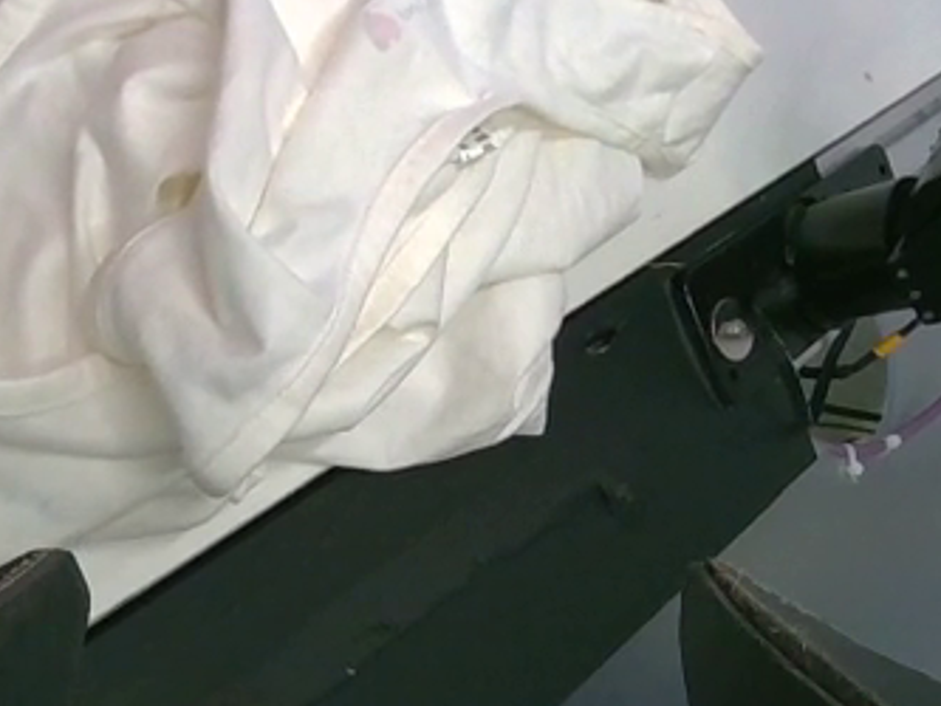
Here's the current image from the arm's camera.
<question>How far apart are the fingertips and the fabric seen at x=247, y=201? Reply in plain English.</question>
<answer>The gap is 15.0 cm.</answer>
